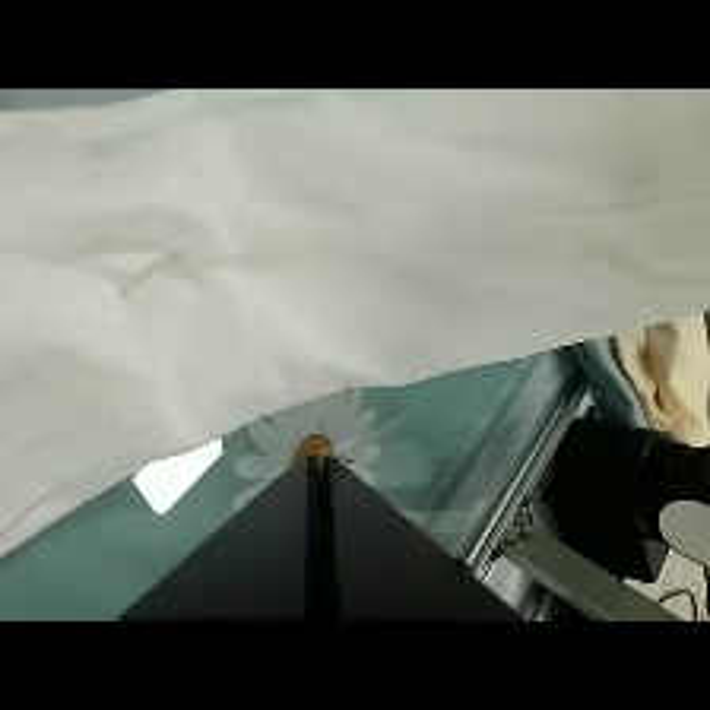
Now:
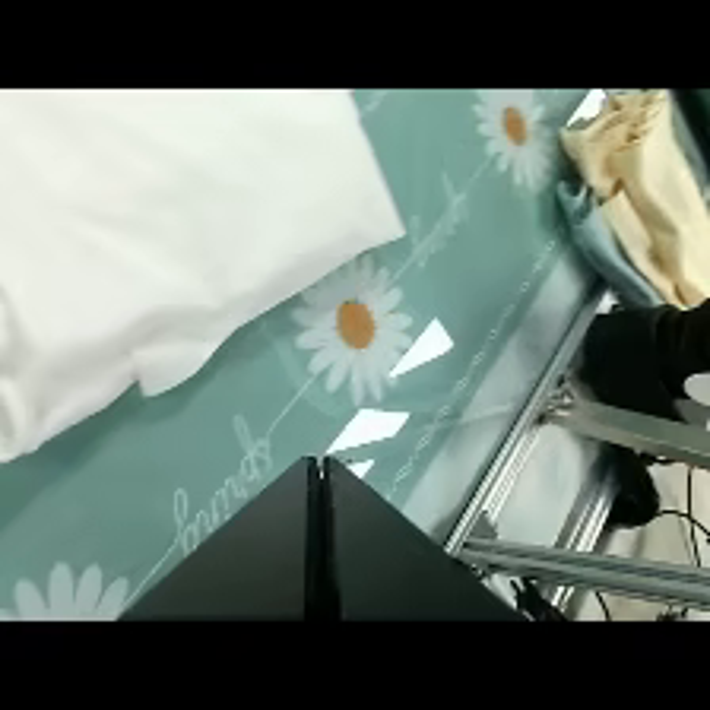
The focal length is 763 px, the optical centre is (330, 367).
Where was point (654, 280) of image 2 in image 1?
[638, 383]
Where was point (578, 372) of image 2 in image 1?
[543, 491]
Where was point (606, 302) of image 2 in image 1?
[584, 405]
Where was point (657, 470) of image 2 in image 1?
hidden
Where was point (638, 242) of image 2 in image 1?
[633, 343]
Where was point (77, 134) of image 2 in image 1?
out of view
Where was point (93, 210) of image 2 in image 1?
out of view
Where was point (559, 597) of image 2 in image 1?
out of view
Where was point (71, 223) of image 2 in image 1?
out of view
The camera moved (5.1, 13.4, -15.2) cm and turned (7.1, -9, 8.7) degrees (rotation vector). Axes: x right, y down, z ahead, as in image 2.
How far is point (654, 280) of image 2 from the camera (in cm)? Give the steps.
In image 1: (638, 383)
Lens distortion: small
With the camera's turn undone = (638, 383) rotated by (-7.1, 9, -8.7) degrees = (797, 422)
Parallax in x = 797 - 654 = 143 px
Pixels from centre = 797 - 330 = 467 px
Depth = (focal length * move right - pixels from centre * move ahead) / parallax = (763 * 5.1 - 467 * (-15.2)) / 143 = (3891.3 - (-7098.4)) / 143 = 10989.7 / 143 = 76.9 cm
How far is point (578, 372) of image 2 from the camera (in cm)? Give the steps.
In image 1: (543, 491)
Lens distortion: small
With the camera's turn undone = (543, 491) rotated by (-7.1, 9, -8.7) degrees = (713, 555)
Parallax in y = 555 - 372 = 183 px
Pixels from centre = 555 - 367 = 188 px
Depth = (focal length * move down - pixels from centre * move ahead) / parallax = (763 * 13.4 - 188 * (-15.2)) / 183 = (10224.2 - (-2857.6)) / 183 = 13081.8 / 183 = 71.5 cm
